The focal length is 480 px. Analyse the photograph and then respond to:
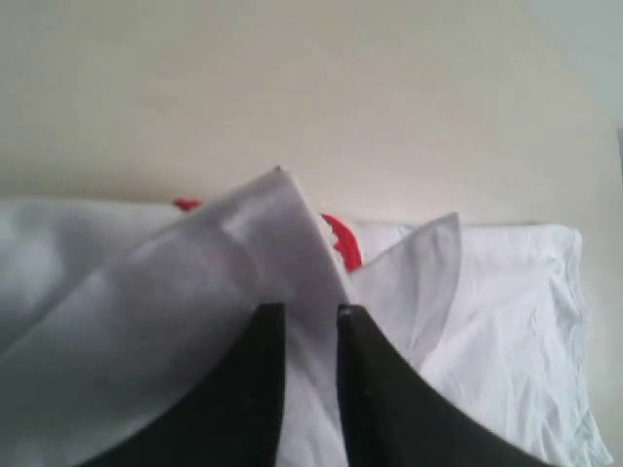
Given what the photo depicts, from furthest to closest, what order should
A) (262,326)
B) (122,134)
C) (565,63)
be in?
(565,63), (122,134), (262,326)

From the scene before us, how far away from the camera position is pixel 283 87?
203 mm

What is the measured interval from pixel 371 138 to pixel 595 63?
475 mm

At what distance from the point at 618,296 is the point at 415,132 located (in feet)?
1.878

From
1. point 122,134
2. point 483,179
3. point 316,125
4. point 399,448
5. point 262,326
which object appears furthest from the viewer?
point 483,179

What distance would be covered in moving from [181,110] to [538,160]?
1.330 feet

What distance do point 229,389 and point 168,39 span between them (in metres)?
0.126

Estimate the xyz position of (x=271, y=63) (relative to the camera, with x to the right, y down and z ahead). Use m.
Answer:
(-0.016, -0.062, 0.199)

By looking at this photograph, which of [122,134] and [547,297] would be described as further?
[547,297]

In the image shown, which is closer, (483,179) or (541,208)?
(483,179)

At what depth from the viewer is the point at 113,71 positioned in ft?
0.479

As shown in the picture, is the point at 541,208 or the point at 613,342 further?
the point at 613,342

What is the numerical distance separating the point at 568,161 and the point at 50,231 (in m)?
0.572

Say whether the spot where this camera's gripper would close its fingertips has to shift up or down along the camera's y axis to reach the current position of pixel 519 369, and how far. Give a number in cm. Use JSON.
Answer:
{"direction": "down", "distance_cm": 8.7}

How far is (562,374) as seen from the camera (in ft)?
1.460

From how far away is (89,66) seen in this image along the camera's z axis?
5.54 inches

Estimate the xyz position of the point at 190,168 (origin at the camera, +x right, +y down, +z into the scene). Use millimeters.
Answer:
(-41, -15, 163)

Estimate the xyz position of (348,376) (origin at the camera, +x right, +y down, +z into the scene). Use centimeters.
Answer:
(0.8, 3.3, 9.8)

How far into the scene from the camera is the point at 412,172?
279 millimetres

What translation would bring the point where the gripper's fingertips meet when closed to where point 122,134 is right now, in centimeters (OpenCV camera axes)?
(-5.8, -5.5, 2.6)

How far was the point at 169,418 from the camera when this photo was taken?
7.0 centimetres

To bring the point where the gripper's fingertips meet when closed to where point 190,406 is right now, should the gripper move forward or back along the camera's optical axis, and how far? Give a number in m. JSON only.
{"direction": "back", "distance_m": 0.046}

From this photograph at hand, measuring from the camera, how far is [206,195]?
16.6 cm

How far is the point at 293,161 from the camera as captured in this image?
20.3 centimetres

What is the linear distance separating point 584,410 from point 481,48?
14.49 inches

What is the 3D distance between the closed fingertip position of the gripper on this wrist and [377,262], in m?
0.114

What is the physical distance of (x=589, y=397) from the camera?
1.668ft
